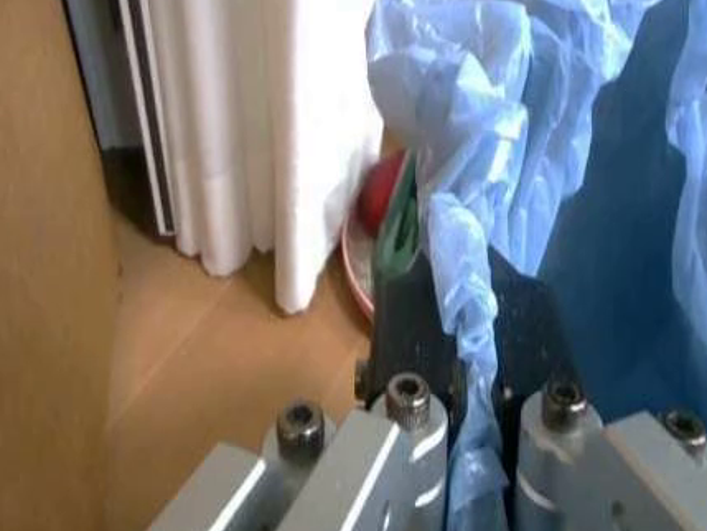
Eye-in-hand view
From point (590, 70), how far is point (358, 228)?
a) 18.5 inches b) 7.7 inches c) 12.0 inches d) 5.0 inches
a) 18.5 inches
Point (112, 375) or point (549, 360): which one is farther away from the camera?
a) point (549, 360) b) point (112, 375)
b) point (112, 375)
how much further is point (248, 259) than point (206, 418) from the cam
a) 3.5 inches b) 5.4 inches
a) 3.5 inches
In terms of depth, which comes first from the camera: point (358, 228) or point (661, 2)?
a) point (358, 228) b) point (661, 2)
b) point (661, 2)
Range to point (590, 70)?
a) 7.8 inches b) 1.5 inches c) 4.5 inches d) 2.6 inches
c) 4.5 inches
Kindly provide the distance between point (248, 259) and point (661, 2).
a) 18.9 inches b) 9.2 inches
a) 18.9 inches
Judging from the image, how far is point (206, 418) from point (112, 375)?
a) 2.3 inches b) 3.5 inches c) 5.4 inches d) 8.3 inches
b) 3.5 inches
